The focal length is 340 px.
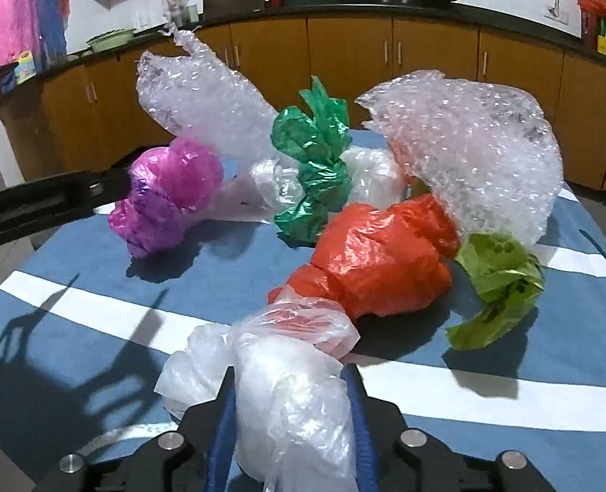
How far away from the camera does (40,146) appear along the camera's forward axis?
1368 mm

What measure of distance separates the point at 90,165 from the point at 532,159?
1966 mm

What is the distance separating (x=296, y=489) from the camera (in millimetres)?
83

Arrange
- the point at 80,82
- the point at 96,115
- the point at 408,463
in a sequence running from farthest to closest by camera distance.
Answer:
the point at 96,115
the point at 80,82
the point at 408,463

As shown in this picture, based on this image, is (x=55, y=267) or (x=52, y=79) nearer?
(x=55, y=267)

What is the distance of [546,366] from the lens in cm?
14.4

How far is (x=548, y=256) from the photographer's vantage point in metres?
0.22

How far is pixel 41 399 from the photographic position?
0.14m

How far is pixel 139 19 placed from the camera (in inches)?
74.40

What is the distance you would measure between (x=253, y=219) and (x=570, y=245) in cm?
27.3

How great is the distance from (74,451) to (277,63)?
1678mm

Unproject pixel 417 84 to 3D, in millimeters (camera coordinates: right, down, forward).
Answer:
(75, -108, 199)

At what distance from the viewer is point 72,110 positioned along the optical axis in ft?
4.54

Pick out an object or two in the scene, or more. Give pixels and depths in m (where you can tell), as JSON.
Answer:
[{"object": "clear white bag", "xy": [288, 406]}, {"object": "dark green bag", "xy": [316, 168], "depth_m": 0.231}, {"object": "orange bag", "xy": [377, 262], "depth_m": 0.146}, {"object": "light green bag", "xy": [499, 279], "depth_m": 0.124}]

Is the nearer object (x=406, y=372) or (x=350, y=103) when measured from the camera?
(x=406, y=372)

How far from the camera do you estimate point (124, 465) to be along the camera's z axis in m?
0.06

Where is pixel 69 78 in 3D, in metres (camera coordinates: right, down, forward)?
(-1.179, -0.920, 1.304)

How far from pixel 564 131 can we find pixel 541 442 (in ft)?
5.63
